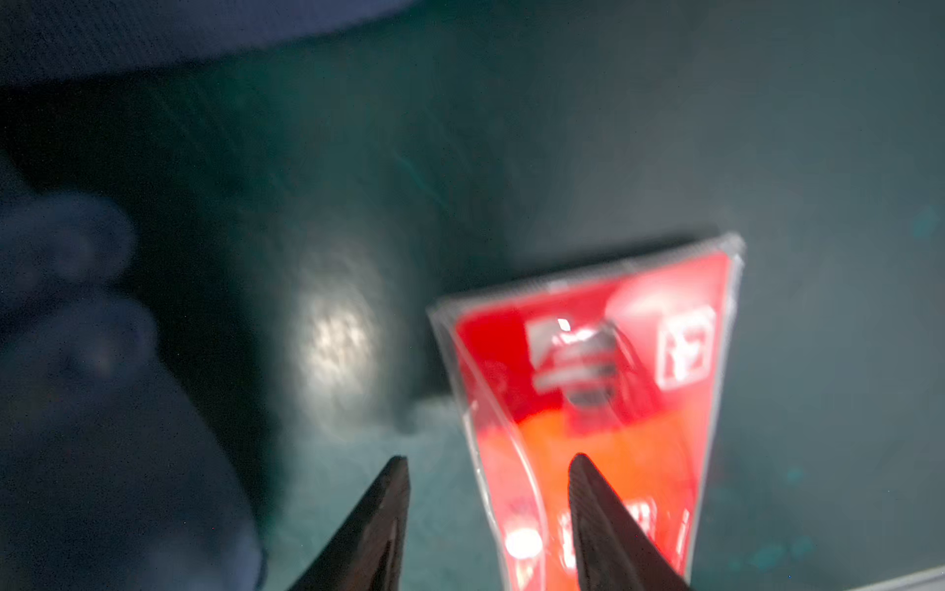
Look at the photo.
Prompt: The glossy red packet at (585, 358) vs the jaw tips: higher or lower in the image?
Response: higher

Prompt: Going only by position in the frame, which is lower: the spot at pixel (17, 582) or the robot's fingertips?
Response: the spot at pixel (17, 582)

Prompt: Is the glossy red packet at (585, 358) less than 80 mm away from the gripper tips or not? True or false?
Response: true

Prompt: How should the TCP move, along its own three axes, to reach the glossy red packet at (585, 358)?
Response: right: 33 mm / up: 24 mm / forward: 19 mm

